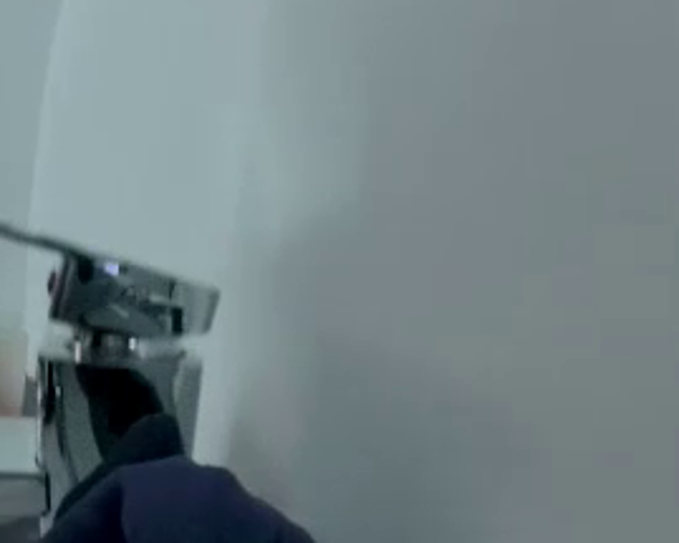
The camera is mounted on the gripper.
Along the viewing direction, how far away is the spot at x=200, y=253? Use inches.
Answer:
Around 7.3 inches
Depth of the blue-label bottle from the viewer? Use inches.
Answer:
I can't find the blue-label bottle in this picture.
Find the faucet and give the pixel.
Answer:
x=117, y=309
